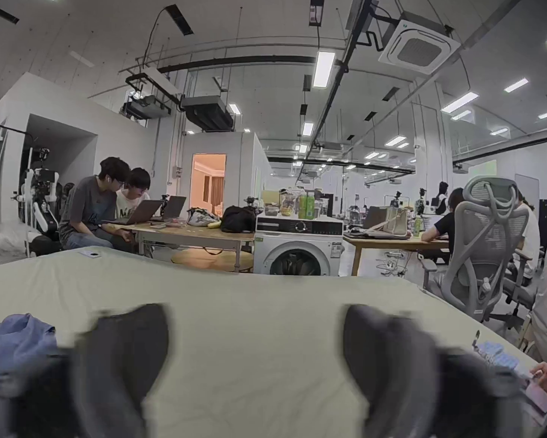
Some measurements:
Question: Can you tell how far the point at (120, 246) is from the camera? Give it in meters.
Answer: Approx. 1.33 meters

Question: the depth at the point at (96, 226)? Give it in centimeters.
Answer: Approx. 132 centimeters

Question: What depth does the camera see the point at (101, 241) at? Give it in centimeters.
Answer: Approx. 118 centimeters

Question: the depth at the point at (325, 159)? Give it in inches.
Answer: Approx. 333 inches

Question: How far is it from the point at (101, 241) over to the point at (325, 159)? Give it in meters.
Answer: Approx. 8.44 meters

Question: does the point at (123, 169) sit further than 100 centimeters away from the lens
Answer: Yep

